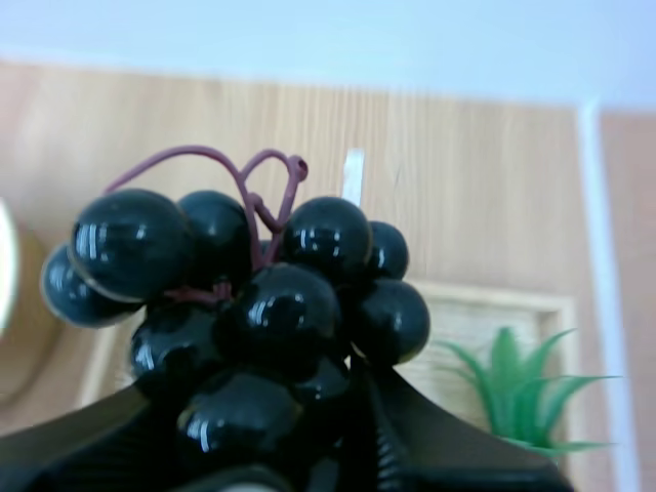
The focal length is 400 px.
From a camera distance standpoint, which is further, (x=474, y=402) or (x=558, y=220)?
(x=558, y=220)

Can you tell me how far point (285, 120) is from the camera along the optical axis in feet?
0.950

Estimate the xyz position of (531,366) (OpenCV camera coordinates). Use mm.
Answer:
(90, 52, 176)

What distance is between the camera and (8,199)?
0.272 meters

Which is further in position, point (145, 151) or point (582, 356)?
point (145, 151)

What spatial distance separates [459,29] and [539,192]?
118 mm

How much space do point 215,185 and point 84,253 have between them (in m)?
0.206

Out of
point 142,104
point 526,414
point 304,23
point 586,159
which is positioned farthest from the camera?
point 142,104

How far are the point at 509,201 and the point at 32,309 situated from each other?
0.293m

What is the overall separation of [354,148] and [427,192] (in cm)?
6.0

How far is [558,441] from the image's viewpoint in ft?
0.568

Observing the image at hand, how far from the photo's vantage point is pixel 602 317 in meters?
0.241

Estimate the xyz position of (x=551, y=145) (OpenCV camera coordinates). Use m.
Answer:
(0.157, -0.075, 0.280)

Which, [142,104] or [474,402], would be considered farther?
[142,104]

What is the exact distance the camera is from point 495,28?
0.774 ft

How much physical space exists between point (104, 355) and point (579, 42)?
0.332m

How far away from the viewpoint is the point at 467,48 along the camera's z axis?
0.830ft

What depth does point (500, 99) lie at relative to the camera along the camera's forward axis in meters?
0.291

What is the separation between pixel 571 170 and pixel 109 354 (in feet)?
1.036

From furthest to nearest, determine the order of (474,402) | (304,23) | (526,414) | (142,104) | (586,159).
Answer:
(142,104), (586,159), (304,23), (474,402), (526,414)

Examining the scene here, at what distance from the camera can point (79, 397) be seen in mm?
231

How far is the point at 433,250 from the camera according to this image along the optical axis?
25.7cm

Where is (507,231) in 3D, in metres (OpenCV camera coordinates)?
(0.116, -0.012, 0.260)
